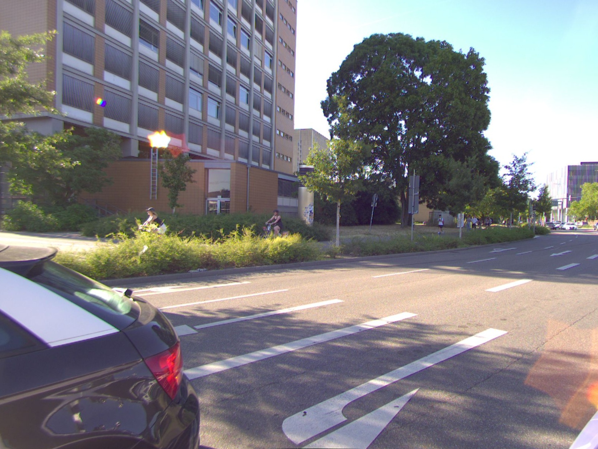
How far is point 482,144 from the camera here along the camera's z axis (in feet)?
104

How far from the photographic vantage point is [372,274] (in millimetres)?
10307

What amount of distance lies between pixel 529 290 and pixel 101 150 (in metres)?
26.7

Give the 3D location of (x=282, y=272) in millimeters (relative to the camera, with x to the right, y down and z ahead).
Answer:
(-463, 1314, 10563)

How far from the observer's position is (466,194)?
71.5 ft

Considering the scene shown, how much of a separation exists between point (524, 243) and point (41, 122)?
3447 centimetres

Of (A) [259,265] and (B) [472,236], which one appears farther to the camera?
(B) [472,236]

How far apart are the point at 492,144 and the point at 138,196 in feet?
99.0

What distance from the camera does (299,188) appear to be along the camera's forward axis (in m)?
21.8

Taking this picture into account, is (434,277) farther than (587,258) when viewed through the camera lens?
No

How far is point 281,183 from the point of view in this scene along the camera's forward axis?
1331 inches

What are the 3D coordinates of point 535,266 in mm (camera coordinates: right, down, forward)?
(7808, 1351, 11888)

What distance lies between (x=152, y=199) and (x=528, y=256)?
24.9m

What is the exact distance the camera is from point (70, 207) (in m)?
24.2

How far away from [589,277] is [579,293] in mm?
2930

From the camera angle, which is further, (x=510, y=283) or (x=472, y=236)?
(x=472, y=236)

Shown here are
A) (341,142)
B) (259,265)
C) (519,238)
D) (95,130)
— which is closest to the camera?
(259,265)

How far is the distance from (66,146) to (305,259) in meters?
20.8

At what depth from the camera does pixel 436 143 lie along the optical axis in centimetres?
3141

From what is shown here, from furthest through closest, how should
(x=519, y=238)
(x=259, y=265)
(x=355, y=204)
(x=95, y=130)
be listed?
(x=355, y=204), (x=519, y=238), (x=95, y=130), (x=259, y=265)

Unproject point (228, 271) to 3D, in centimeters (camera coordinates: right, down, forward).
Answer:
(-200, 130, 1073)

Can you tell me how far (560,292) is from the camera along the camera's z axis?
7704mm

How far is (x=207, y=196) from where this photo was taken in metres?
27.7
